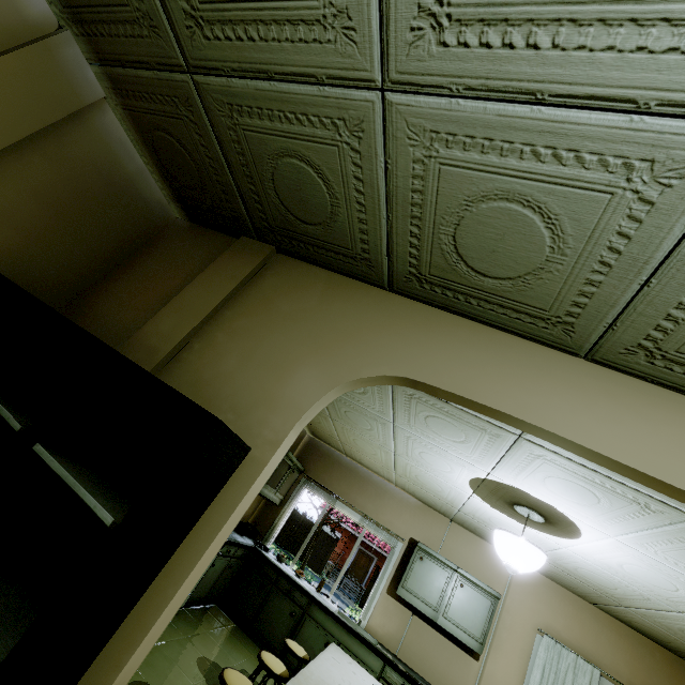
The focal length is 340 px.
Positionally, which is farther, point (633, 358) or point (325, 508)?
point (325, 508)

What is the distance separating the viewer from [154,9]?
4.65 feet

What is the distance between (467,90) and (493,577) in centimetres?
613

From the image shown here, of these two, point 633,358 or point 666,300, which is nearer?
point 666,300

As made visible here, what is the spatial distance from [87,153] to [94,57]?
1.67 feet

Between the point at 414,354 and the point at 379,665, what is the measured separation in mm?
4738

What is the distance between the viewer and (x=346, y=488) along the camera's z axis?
238 inches

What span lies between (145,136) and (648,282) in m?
2.70

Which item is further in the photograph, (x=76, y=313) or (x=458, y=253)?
(x=76, y=313)

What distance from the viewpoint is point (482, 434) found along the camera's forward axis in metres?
2.68

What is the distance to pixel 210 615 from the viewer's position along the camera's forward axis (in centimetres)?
445

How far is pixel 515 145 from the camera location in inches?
42.5

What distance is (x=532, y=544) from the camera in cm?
307

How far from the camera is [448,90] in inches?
41.9

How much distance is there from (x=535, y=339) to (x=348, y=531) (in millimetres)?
31876

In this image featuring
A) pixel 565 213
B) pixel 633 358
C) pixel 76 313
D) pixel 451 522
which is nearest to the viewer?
pixel 565 213

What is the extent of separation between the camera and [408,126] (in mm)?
1217

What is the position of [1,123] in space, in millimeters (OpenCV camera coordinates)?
(-1714, -1100, 1722)

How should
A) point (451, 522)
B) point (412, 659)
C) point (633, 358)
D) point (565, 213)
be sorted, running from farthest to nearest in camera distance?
point (451, 522)
point (412, 659)
point (633, 358)
point (565, 213)

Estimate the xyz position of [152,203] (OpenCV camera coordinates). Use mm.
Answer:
(-1408, -1028, 2539)

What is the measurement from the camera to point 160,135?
2.04 m

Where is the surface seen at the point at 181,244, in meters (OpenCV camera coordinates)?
(-1.19, -0.72, 2.52)

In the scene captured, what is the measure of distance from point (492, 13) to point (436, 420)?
8.54ft
